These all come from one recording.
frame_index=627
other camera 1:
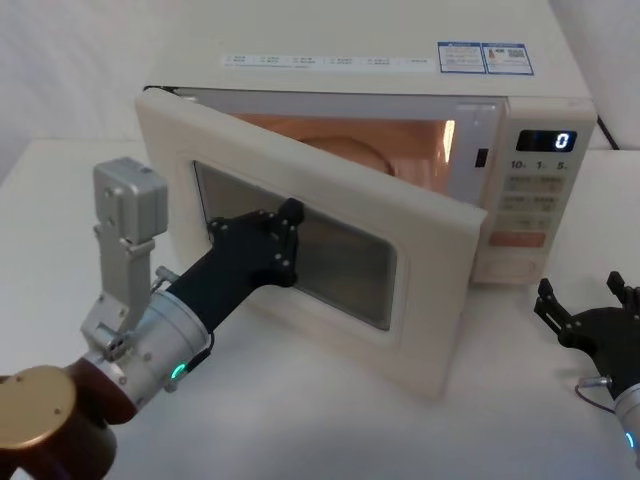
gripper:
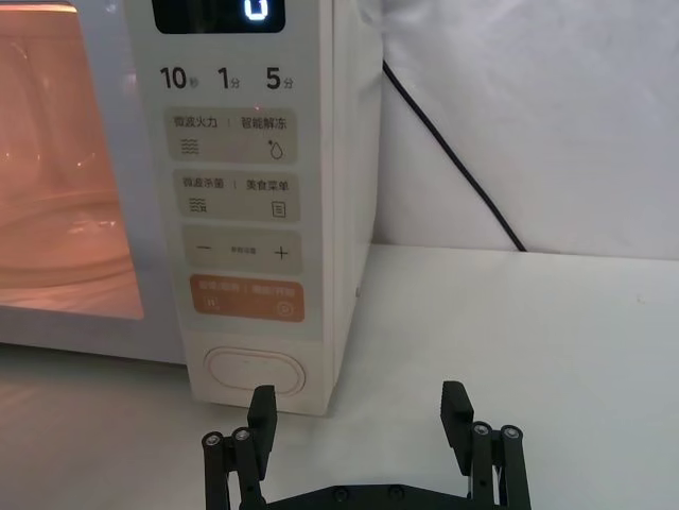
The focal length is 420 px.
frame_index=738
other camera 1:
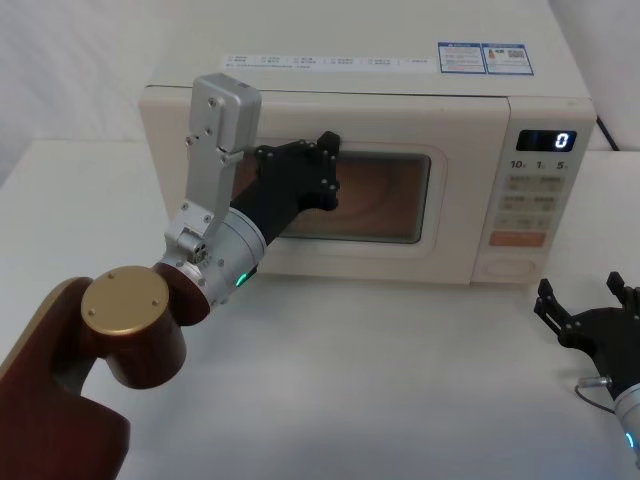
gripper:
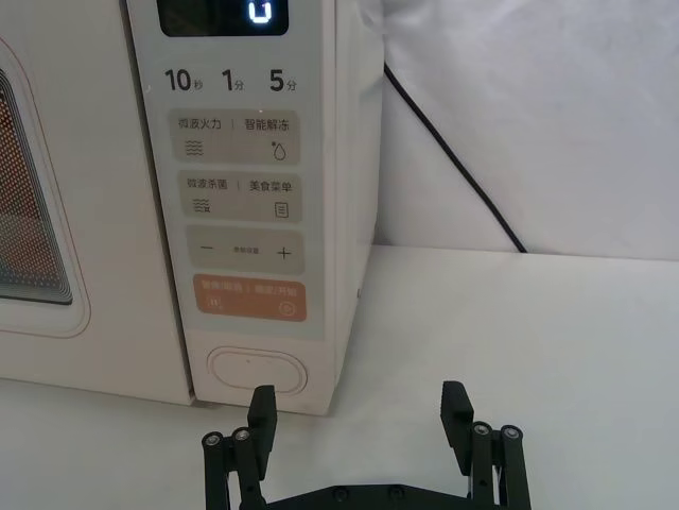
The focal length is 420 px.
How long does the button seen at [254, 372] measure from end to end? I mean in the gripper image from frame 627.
57 mm

